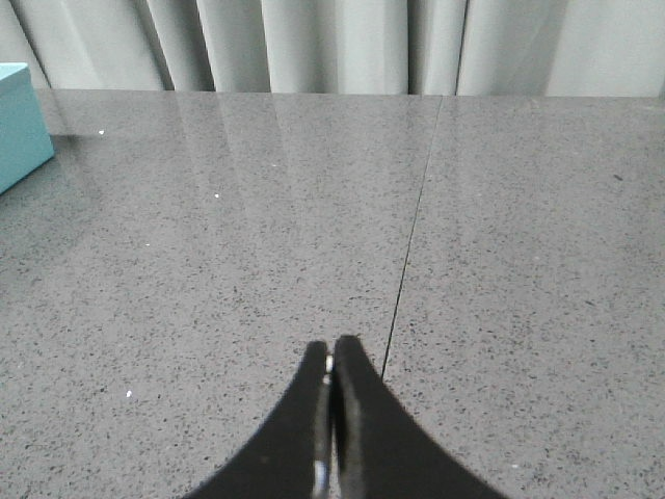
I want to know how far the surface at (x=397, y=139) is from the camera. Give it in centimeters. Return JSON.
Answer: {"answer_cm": 55.9}
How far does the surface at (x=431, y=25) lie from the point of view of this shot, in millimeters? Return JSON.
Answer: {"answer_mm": 612}
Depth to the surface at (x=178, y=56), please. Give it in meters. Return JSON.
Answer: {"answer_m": 0.717}
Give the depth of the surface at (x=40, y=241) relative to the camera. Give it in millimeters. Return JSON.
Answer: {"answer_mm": 452}
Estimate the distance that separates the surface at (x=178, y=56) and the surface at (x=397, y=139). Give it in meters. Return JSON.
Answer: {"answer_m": 0.356}
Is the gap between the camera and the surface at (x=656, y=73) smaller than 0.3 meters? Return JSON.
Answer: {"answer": false}
